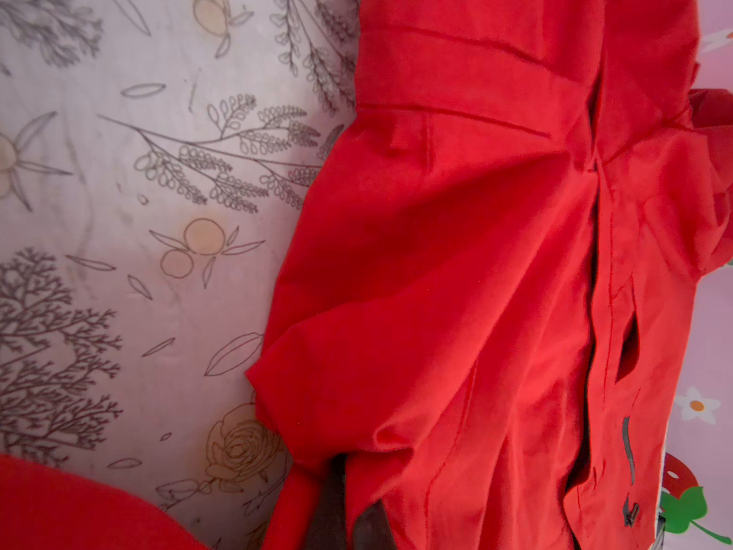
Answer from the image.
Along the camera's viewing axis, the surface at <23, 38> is 6.7 cm out.
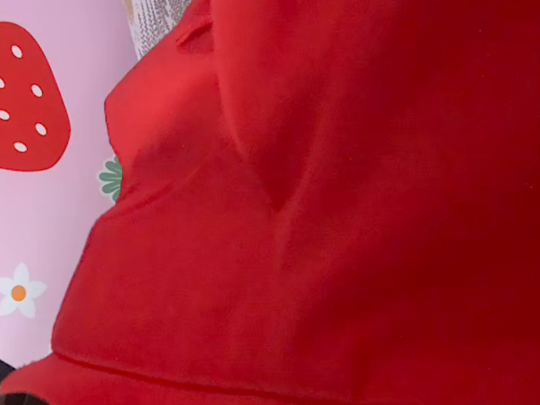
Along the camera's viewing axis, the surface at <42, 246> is 58.7 cm out.
